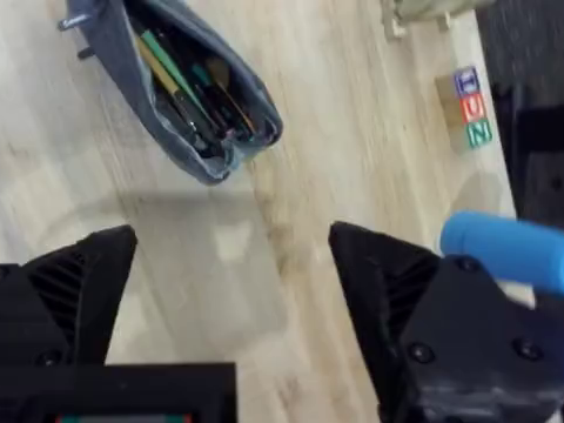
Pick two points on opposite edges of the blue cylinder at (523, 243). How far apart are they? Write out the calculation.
True size ≈ 6.4 cm
Edges: (514, 282), (529, 221)
Apparent size = sqrt((529 - 514)^2 + (282 - 221)^2) = 63 px
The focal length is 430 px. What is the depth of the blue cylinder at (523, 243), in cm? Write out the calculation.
Distance = focal length * true size / apparent size = 430 * 6.4 / 63 = 43.7 cm
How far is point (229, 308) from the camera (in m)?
0.470
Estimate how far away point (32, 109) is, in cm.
40.4
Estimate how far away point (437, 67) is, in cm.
49.4
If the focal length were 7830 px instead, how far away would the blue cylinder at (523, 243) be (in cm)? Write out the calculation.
Distance = focal length * true size / apparent size = 7830 * 6.4 / 63 = 795.4 cm
